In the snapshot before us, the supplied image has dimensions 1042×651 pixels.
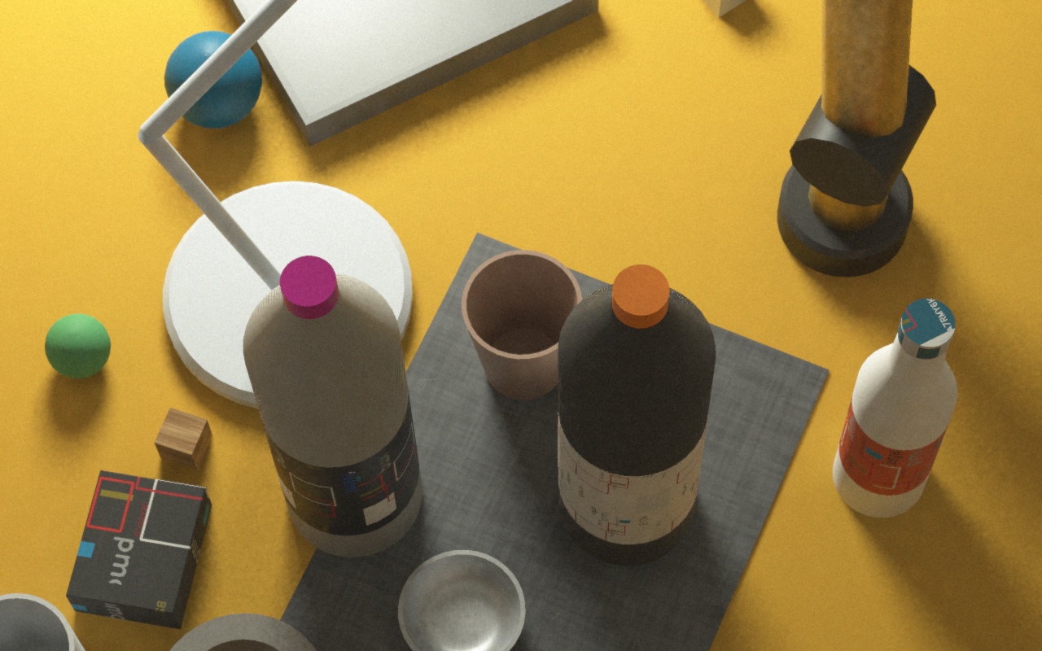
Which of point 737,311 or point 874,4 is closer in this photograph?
point 874,4

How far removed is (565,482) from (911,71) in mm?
336

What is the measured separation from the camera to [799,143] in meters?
1.490

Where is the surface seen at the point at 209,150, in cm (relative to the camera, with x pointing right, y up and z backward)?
(-21.6, 12.1, -165.6)

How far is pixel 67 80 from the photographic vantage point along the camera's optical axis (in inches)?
66.21

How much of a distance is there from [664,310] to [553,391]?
32.0 centimetres

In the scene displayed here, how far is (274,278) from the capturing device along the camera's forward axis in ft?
5.097

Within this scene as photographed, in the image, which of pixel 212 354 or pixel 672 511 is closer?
pixel 672 511

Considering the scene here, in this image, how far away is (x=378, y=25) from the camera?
169.3 cm

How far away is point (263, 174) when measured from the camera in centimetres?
164.7

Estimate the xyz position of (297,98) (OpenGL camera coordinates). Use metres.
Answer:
(-0.153, 0.156, -1.639)

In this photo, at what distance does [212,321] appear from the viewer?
1580mm

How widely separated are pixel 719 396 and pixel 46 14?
0.557 meters

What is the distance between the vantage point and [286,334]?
1.288 m

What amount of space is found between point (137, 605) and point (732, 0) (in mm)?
595

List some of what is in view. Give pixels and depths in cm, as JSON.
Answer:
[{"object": "box", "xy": [139, 549], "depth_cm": 149.8}, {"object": "ball", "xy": [77, 346], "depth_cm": 154.9}]

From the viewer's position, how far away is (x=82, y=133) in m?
1.664

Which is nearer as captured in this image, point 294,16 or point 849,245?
point 849,245
